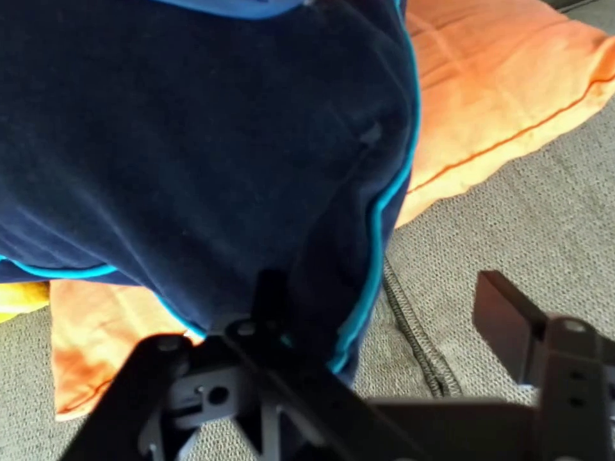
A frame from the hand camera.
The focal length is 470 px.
What's the z-distance of the spot at (328,140) from the camera (metres)? Digits only.
Answer:
0.153
What is the depth value of the spot at (238,162) (metres)? Digits only.
Answer:
0.155
Compute the depth of the spot at (201,295) in camera coordinates. (in metres) Digits only.
Answer:
0.155
Please tell me the depth of the spot at (603,303) as seen from the camera. (in metres) Digits only.
Answer:
0.351
